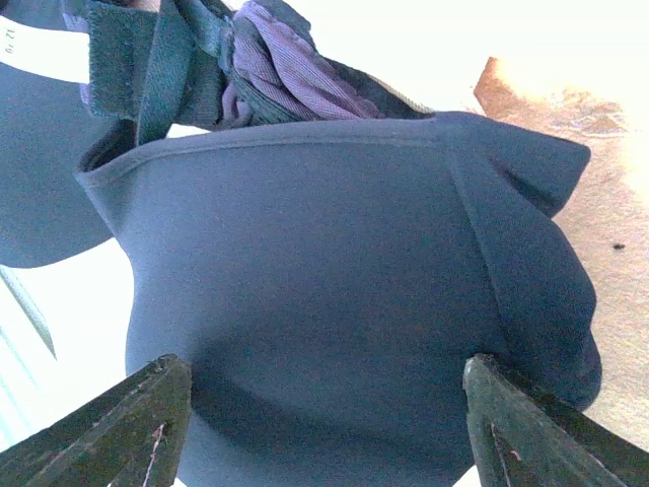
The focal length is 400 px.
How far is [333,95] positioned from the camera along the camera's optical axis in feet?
0.329

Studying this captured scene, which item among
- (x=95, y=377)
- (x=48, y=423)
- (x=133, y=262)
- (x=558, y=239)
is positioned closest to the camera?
(x=558, y=239)

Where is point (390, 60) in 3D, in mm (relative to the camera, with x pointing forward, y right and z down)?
(97, 16, -44)

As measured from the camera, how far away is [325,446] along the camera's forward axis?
0.333ft

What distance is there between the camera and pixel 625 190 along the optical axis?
0.084 m

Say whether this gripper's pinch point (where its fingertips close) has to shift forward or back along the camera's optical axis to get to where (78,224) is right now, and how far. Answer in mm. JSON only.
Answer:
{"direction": "forward", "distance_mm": 86}

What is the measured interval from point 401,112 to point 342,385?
6.9 cm

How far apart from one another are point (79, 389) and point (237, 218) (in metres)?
0.173

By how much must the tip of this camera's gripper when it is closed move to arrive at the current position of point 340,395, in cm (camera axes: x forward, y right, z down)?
(0.2, 0.3, 0.5)

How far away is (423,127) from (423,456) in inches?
3.11

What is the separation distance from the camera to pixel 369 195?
9.0cm

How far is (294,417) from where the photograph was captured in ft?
0.331

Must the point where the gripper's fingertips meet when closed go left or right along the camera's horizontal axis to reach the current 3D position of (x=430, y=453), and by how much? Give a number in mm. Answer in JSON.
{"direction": "right", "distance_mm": 26}

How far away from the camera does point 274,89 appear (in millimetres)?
105

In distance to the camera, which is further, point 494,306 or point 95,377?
point 95,377

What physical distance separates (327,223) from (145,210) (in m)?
0.051

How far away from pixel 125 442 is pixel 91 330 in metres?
0.144

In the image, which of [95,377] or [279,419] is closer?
[279,419]

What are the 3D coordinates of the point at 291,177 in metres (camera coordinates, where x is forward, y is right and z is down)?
(0.094, -0.008, -0.015)

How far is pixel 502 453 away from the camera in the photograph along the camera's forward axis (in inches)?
3.27

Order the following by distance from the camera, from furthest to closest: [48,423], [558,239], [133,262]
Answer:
[48,423] > [133,262] > [558,239]

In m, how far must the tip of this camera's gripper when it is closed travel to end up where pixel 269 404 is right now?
0.018

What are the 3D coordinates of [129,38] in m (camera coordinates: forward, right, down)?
(0.123, -0.061, -0.063)

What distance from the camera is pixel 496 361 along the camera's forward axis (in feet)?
0.285

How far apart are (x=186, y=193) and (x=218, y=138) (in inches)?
0.66

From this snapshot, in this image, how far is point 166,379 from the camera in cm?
8.8

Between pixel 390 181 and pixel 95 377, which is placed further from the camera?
pixel 95 377
